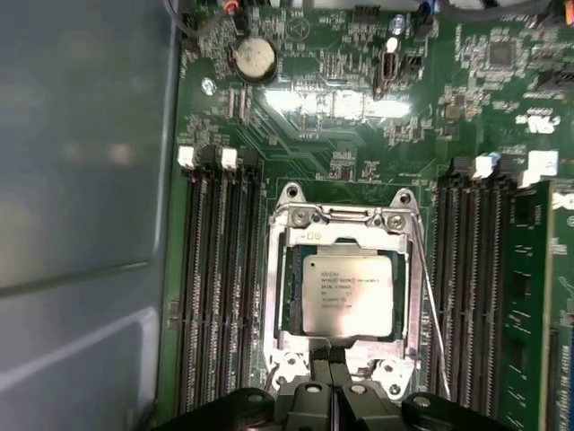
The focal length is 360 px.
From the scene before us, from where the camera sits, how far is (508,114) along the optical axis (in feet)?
0.572

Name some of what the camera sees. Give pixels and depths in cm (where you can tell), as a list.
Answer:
- thin wire locking lever (432, 297)
- coin battery (253, 55): 17.6 cm
- cpu cover (341, 222): 17.1 cm

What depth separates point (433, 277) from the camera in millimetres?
172

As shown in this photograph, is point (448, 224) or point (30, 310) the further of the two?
point (448, 224)

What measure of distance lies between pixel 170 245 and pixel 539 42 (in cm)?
21.0

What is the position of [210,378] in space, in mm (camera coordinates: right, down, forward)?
(-37, 78, 177)

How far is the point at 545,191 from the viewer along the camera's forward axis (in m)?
0.144

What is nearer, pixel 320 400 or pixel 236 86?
pixel 320 400

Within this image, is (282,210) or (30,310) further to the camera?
(282,210)

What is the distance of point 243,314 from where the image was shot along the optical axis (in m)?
0.177

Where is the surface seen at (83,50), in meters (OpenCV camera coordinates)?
(-0.063, -0.054, 0.111)

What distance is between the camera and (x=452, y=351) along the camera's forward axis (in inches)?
6.71

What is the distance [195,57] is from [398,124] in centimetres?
11.0

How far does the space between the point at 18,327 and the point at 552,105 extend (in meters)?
0.234

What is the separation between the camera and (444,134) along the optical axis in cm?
17.5

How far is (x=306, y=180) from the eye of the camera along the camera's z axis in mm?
179

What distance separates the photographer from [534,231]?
14.8 cm

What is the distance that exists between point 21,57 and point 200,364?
0.477ft
